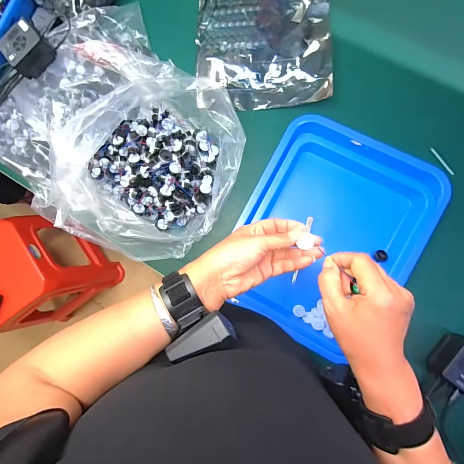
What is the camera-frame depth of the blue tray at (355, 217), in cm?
54.8
